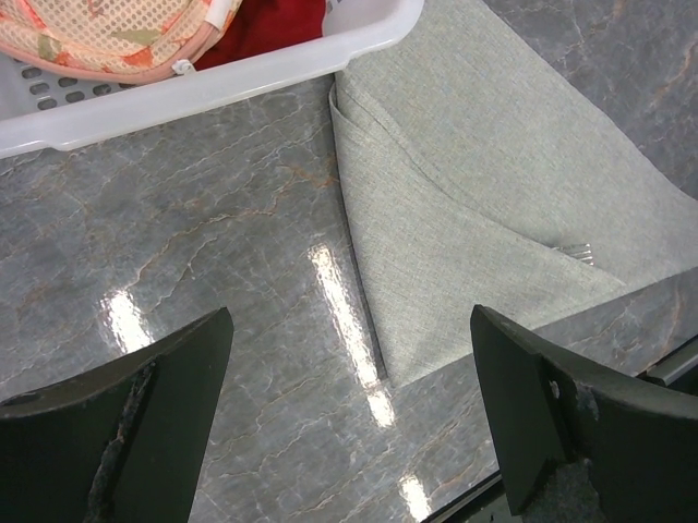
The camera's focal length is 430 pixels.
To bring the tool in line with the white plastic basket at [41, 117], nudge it left.
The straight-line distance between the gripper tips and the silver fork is 34.3 cm.
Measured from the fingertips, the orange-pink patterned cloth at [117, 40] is 21.0 cm away.
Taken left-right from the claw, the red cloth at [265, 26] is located 5.3 cm left.
